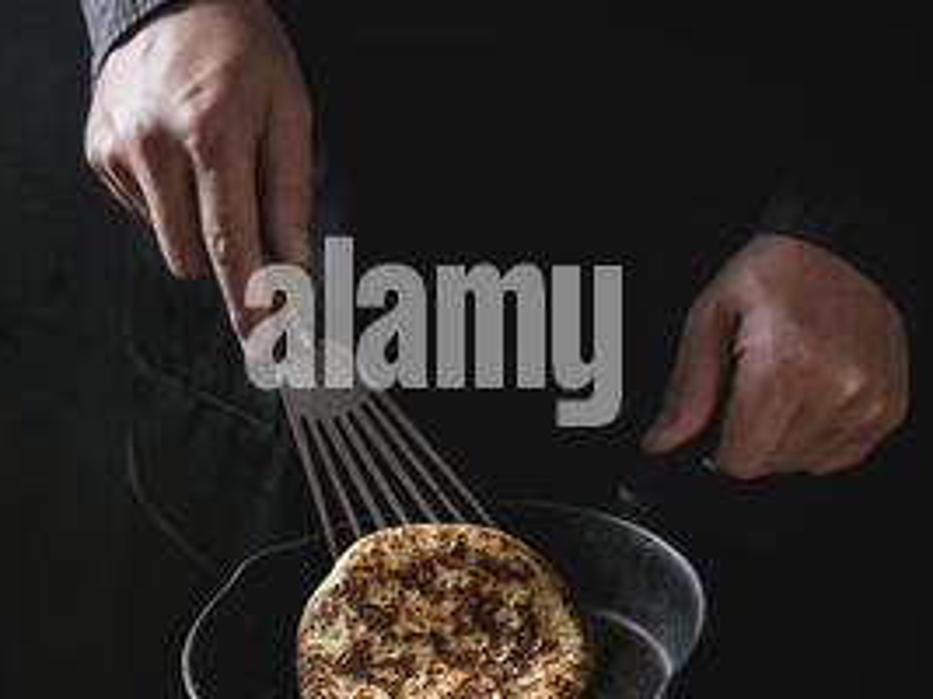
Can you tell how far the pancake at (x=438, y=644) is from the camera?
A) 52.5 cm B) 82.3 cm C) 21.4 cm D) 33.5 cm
B) 82.3 cm
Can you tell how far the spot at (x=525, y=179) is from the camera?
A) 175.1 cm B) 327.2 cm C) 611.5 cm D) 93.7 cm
D) 93.7 cm
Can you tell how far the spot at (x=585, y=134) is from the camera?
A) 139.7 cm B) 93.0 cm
B) 93.0 cm
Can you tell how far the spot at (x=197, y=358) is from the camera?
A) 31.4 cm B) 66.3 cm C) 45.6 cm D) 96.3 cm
D) 96.3 cm
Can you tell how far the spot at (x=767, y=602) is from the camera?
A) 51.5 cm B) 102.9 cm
B) 102.9 cm
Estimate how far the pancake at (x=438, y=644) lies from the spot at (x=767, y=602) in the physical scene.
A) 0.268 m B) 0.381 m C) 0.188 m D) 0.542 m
A) 0.268 m
